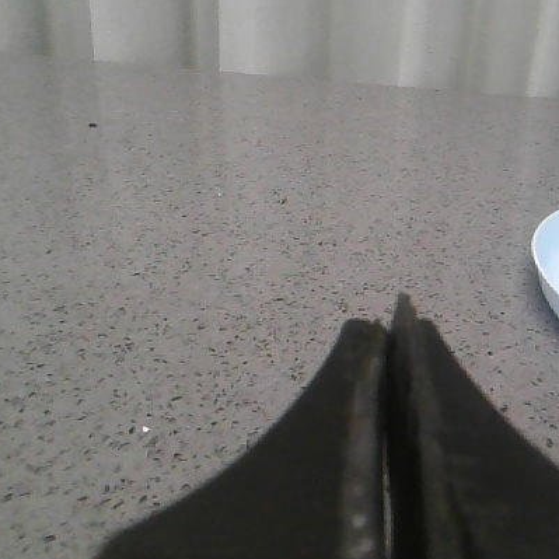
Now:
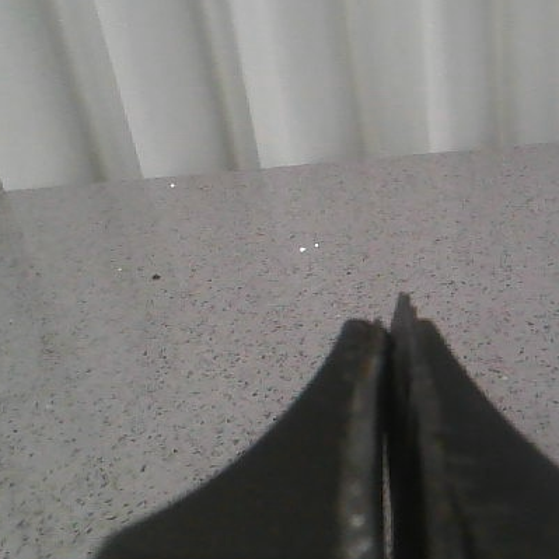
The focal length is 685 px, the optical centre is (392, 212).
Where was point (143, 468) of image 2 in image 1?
[52, 250]
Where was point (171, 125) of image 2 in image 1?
[134, 9]
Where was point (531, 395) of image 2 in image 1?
[478, 251]
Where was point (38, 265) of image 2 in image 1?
out of view
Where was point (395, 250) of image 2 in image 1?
[351, 142]
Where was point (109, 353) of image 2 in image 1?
[31, 169]
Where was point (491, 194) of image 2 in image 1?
[453, 120]
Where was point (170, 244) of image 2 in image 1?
[113, 108]
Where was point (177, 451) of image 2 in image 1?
[93, 243]
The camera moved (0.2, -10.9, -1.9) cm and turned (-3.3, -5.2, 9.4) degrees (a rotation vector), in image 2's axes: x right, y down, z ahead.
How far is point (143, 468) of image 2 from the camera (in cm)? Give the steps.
Same point in image 1: (52, 250)
Lens distortion: small
Without the rotation = (52, 250) rotated by (3.3, 5.2, -9.4) degrees = (134, 258)
Shift in y = 258 - 468 = -210 px
Pixels from centre = 258 - 212 = 46 px
Depth = (focal length * move down - pixels from centre * move ahead) / shift = (685 * (-10.9) - 46 * (-1.9)) / (-210) = (-7466.5 - (-87.4)) / (-210) = -7379.1 / (-210) = 35.1 cm
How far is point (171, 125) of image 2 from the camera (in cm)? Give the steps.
Same point in image 1: (134, 9)
Lens distortion: small
Without the rotation = (134, 9) rotated by (3.3, 5.2, -9.4) degrees = (167, 12)
Shift in y = 12 - 125 = -113 px
Pixels from centre = 12 - 212 = -200 px
Depth = (focal length * move down - pixels from centre * move ahead) / shift = (685 * (-10.9) - (-200) * (-1.9)) / (-113) = (-7466.5 - 380) / (-113) = -7846.5 / (-113) = 69.4 cm
